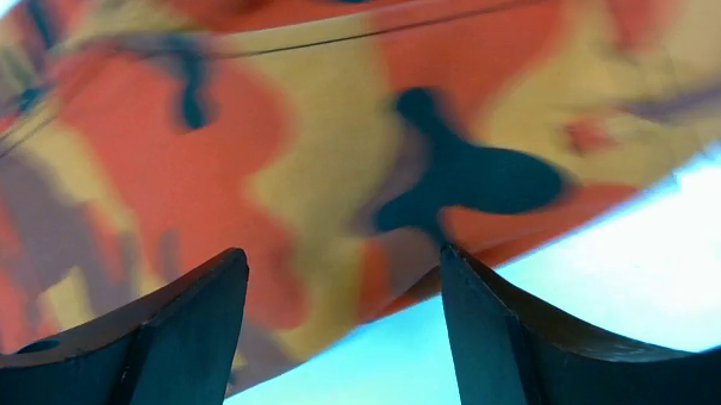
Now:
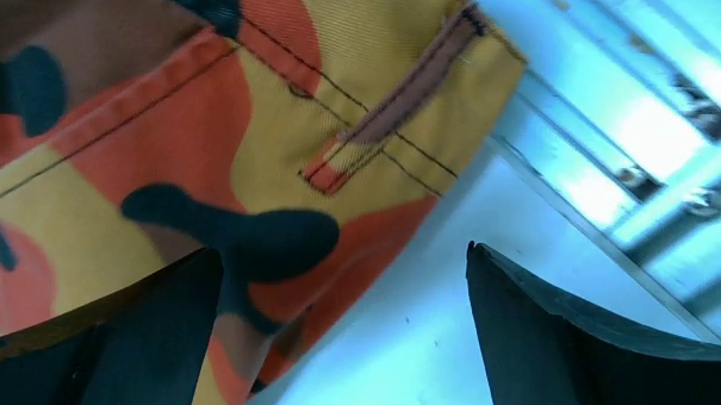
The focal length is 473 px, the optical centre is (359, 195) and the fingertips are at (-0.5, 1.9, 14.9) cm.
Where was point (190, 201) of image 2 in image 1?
[448, 115]
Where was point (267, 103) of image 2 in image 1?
[579, 50]
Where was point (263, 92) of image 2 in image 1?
[583, 40]
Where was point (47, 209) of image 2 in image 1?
[324, 76]
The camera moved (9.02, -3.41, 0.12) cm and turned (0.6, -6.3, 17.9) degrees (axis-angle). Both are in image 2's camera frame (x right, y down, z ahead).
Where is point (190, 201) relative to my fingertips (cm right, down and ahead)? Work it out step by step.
Same point in image 1: (448, 115)
Lens distortion: small
Without the rotation = (448, 115) rotated by (-0.6, 6.3, -17.9) degrees = (473, 86)
Disparity in x = 473 − 190 = 283 px
Pixels from centre = 473 − 359 = 114 px
Depth = (focal length × move right − pixels from centre × move ahead) ÷ disparity = (473 × 9.02 − 114 × 0.12) ÷ 283 = (4266.46 − 13.68) ÷ 283 = 4252.78 ÷ 283 = 15.0 cm
Right of the camera = (x − centre x) × depth ÷ focal length = (190 − 359) × 15.0 ÷ 473 = -5.4 cm
Down from the camera = (y − centre y) × depth ÷ focal length = (201 − 195) × 15.0 ÷ 473 = 0.2 cm
Offset = (right, down, depth) − fingertips = (-5.4, 0.2, 15.0) − (-0.5, 1.9, 14.9) = (-4.9, -1.7, 0.1) cm
Would the fingertips close on that exact spot? maybe
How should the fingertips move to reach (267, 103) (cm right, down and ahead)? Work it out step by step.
Same point in image 1: (579, 50)
Lens distortion: small
Without the rotation = (579, 50) rotated by (-0.6, 6.3, -17.9) degrees = (585, -24)
Disparity in x = 585 − 267 = 318 px
Pixels from centre = 585 − 359 = 226 px
Depth = (focal length × move right − pixels from centre × move ahead) ÷ disparity = (473 × 9.02 − 226 × 0.12) ÷ 318 = (4266.46 − 27.12) ÷ 318 = 4239.34 ÷ 318 = 13.3 cm
Right of the camera = (x − centre x) × depth ÷ focal length = (267 − 359) × 13.3 ÷ 473 = -2.6 cm
Down from the camera = (y − centre y) × depth ÷ focal length = (103 − 195) × 13.3 ÷ 473 = -2.6 cm
Offset = (right, down, depth) − fingertips = (-2.6, -2.6, 13.3) − (-0.5, 1.9, 14.9) = (-2.1, -4.5, -1.6) cm
Would the fingertips close on that exact spot? no
